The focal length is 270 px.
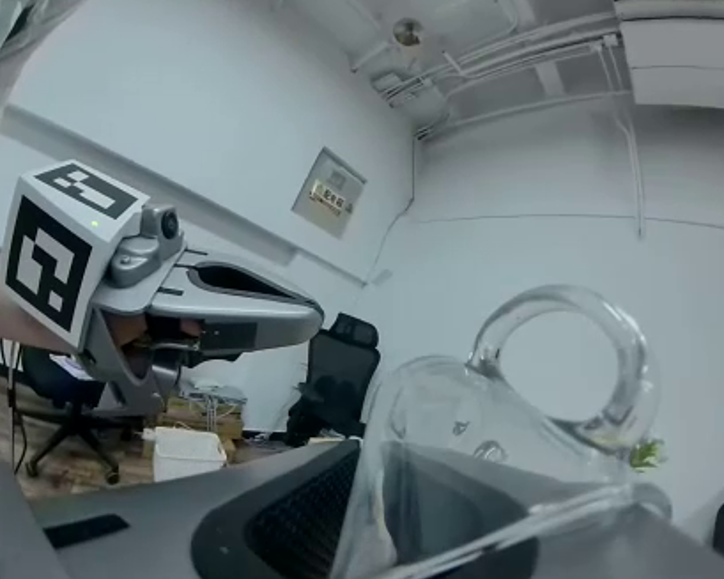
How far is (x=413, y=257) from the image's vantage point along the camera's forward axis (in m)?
1.984

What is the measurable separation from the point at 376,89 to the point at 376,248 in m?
1.311

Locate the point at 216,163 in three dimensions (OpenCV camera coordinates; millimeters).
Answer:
(-834, -741, 1387)

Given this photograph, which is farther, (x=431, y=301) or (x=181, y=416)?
(x=431, y=301)

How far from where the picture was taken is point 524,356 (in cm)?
120.6

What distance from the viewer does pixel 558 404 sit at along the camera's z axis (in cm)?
100.5

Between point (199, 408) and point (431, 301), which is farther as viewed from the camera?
point (431, 301)

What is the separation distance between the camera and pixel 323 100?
169.6cm

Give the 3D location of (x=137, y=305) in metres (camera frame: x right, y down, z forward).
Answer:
(-0.122, 0.006, 0.121)

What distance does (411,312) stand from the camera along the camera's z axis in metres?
1.821

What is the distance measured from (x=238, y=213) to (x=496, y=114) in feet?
6.436

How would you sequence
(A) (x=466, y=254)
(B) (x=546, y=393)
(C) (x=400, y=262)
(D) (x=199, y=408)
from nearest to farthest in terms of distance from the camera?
(B) (x=546, y=393) → (D) (x=199, y=408) → (A) (x=466, y=254) → (C) (x=400, y=262)

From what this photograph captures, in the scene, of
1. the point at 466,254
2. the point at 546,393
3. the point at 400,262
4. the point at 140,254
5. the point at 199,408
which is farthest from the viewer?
the point at 400,262

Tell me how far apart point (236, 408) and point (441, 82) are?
2679mm

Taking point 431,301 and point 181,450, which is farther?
point 431,301

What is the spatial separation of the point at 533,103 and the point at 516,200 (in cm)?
81.2

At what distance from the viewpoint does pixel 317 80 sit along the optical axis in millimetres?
1644

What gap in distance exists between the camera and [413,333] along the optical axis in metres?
1.752

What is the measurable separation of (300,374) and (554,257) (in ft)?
5.806

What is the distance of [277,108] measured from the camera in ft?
5.017

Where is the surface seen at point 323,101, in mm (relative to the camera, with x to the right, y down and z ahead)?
(-271, -1328, 1697)

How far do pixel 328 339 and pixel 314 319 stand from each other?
1.435 m

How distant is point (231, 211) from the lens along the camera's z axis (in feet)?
4.866
